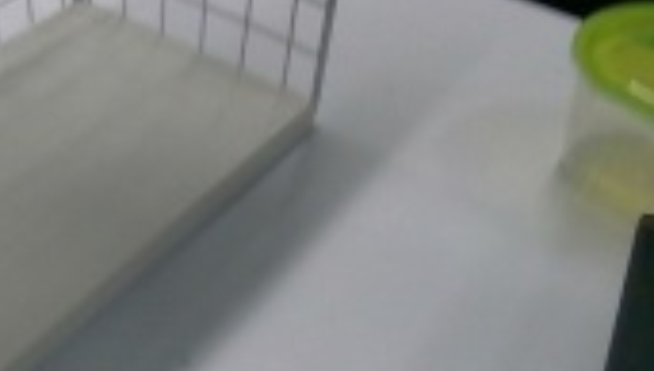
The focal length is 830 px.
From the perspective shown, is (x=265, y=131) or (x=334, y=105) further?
(x=334, y=105)

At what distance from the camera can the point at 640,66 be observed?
15.35 inches

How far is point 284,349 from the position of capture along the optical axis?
30.5cm

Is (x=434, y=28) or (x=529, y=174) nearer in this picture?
(x=529, y=174)

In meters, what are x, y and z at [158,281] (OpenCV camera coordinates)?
(-0.067, 0.038, 0.320)

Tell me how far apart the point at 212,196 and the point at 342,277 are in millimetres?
63

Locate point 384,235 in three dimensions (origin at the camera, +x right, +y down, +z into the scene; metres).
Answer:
(0.023, 0.022, 0.363)

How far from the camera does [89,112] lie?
1.225ft

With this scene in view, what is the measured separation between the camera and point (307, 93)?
1.430 feet

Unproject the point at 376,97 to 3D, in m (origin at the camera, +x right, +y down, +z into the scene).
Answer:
(0.023, -0.044, 0.443)

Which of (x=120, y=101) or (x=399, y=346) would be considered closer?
(x=399, y=346)

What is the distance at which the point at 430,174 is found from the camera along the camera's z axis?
1.317ft

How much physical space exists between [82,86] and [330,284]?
0.514 ft

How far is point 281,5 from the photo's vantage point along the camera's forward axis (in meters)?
0.50

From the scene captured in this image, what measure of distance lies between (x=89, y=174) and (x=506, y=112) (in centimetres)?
22.2

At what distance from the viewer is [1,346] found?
26.6 centimetres

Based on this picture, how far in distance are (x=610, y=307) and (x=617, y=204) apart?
0.07 m

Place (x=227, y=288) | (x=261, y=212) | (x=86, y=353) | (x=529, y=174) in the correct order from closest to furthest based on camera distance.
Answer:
(x=86, y=353) < (x=227, y=288) < (x=261, y=212) < (x=529, y=174)

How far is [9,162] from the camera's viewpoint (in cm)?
33.8

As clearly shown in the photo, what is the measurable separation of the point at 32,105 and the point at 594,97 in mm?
249

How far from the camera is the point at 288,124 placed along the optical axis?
0.39 metres

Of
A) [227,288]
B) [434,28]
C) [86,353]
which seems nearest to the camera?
[86,353]

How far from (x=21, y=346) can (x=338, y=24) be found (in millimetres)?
292
